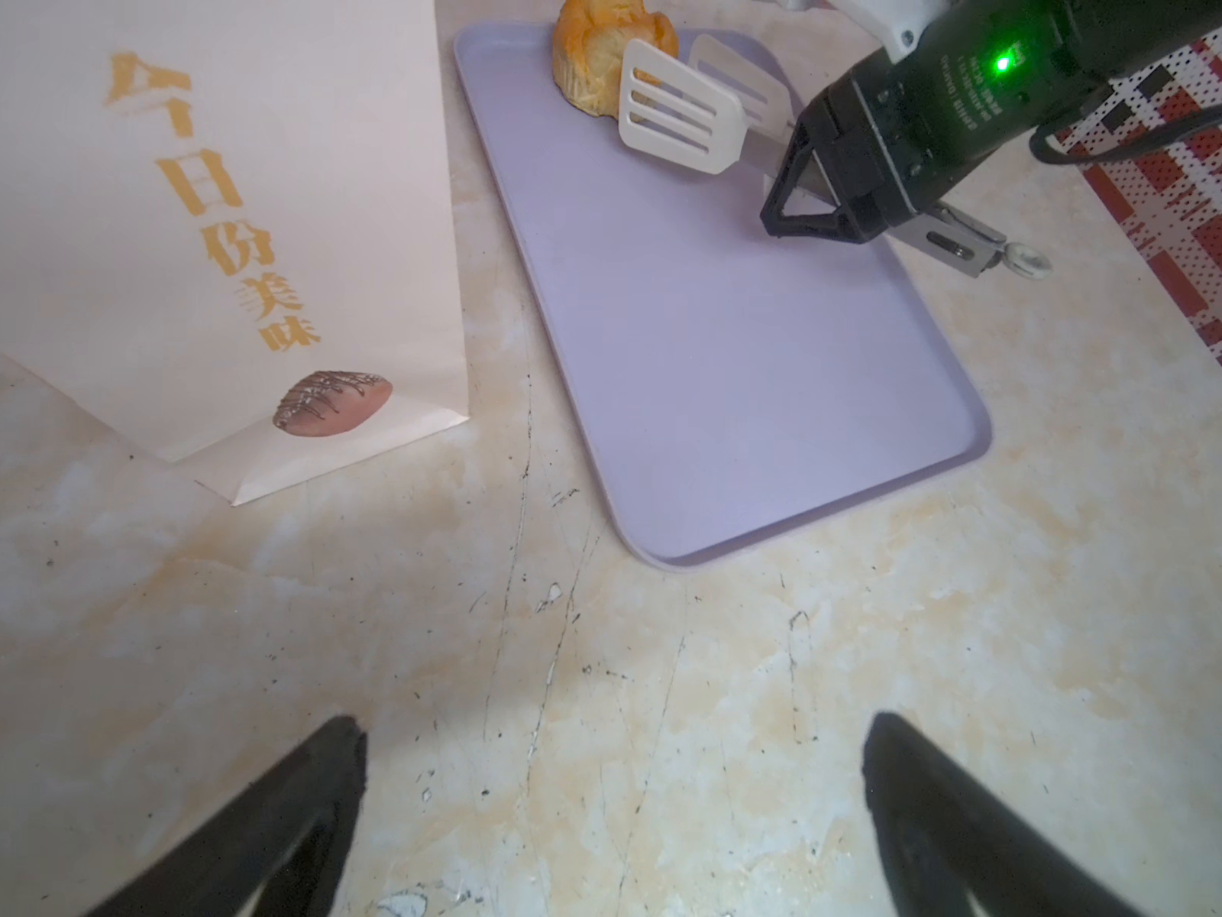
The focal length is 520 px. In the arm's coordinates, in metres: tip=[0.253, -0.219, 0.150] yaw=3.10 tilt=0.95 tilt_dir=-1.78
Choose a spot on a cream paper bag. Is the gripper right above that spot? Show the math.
Cream paper bag: pixel (162, 183)
Spot straight below the gripper: (532, 738)
Offset right in the picture ≈ -0.100 m
Offset up in the picture ≈ 0.102 m
Picture right, in the arm's axes = (cos(yaw), sin(yaw)) = (cos(3.10), sin(3.10)) = (-0.999, 0.042)
Picture up, in the arm's axes = (-sin(yaw), cos(yaw)) = (-0.042, -0.999)
Move = offset right · picture right + offset up · picture up = -0.100 · (-0.999, 0.042) + 0.102 · (-0.042, -0.999) = (0.096, -0.106) m
New position = tip + move = (0.253, -0.219) + (0.096, -0.106) = (0.349, -0.325) m
Distance to move = √(0.096² + (-0.106)²) = 0.143 m
Lined up (within 0.02 m)? 0.143 ≥ 0.02, so no
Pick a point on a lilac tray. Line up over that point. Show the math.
Lilac tray: pixel (767, 383)
Spot straight below the gripper: (532, 738)
Offset right in the picture ≈ 0.130 m
Offset up in the picture ≈ 0.179 m
Picture right, in the arm's axes = (cos(yaw), sin(yaw)) = (cos(3.10), sin(3.10)) = (-0.999, 0.042)
Picture up, in the arm's axes = (-sin(yaw), cos(yaw)) = (-0.042, -0.999)
Move = offset right · picture right + offset up · picture up = 0.130 · (-0.999, 0.042) + 0.179 · (-0.042, -0.999) = (-0.137, -0.173) m
New position = tip + move = (0.253, -0.219) + (-0.137, -0.173) = (0.116, -0.392) m
Distance to move = √((-0.137)² + (-0.173)²) = 0.221 m
Lined up to begin with (within 0.02 m)? 0.221 ≥ 0.02, so no
